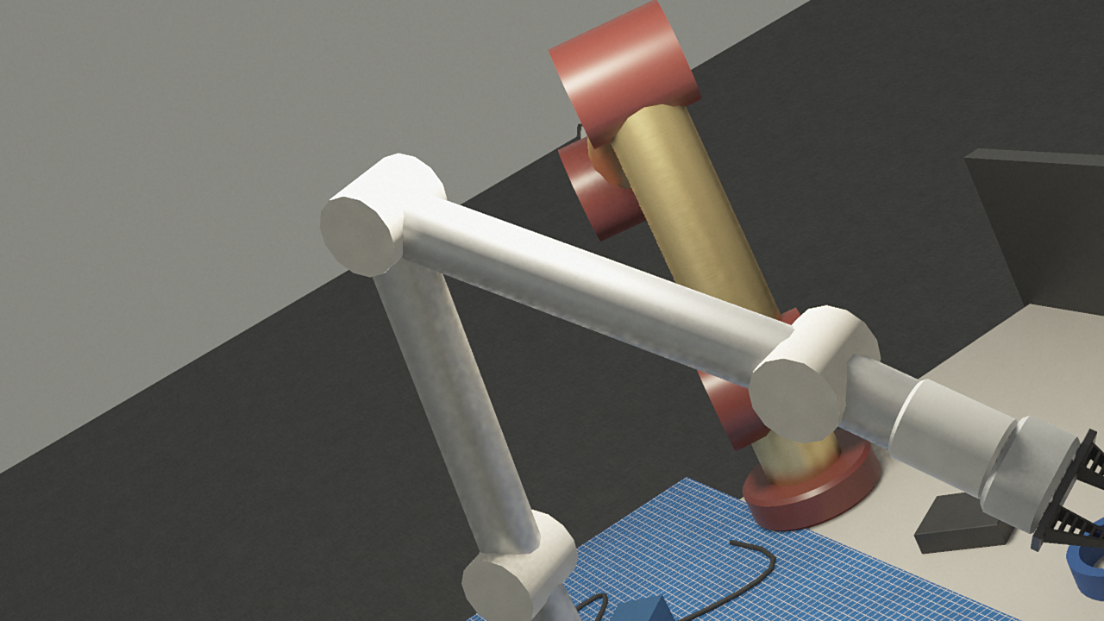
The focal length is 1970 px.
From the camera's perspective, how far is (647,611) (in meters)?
1.74

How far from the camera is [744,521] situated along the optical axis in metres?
1.92

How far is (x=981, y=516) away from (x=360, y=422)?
3.20 metres

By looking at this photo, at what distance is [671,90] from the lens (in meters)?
1.77

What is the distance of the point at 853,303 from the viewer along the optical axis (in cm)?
404.3

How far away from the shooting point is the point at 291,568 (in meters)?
4.09

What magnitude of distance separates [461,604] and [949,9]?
300.3cm

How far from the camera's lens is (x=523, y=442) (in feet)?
13.63

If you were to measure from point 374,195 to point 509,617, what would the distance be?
375mm

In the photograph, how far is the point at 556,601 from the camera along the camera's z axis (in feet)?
5.29

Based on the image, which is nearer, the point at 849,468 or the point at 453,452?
the point at 453,452

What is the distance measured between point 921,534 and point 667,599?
267 millimetres

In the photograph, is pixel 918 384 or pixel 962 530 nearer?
pixel 918 384

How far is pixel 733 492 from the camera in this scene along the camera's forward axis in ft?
11.41

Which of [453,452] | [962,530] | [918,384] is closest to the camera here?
[918,384]

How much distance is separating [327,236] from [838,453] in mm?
613

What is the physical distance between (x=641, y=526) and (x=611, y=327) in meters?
0.64

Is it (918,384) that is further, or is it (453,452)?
(453,452)

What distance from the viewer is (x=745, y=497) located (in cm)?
188.8

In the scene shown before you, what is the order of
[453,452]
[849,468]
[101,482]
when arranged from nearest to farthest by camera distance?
[453,452] < [849,468] < [101,482]

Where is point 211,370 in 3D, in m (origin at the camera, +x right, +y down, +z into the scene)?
(-1.006, 0.177, 5.833)

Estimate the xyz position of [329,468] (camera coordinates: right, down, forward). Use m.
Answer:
(-0.513, 0.366, 4.556)

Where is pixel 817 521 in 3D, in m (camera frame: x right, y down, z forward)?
(0.247, 0.196, 1.837)
